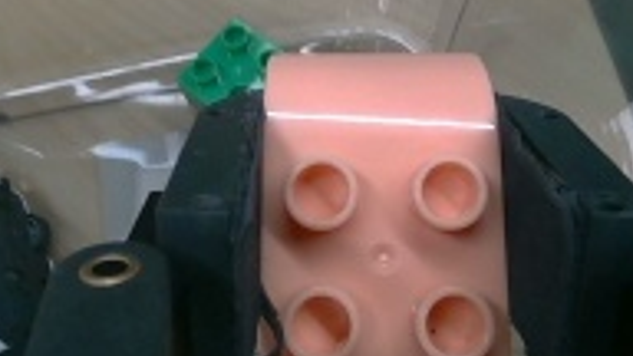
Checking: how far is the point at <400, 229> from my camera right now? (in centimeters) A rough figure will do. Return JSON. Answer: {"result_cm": 10}
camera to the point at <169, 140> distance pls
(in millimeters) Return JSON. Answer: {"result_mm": 260}
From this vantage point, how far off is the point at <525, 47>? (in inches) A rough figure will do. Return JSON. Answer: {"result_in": 7}
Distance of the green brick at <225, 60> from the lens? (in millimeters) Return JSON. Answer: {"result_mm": 247}
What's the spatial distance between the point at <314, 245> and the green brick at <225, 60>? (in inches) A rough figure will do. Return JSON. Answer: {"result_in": 6}
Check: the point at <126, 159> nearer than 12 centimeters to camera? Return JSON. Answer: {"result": false}
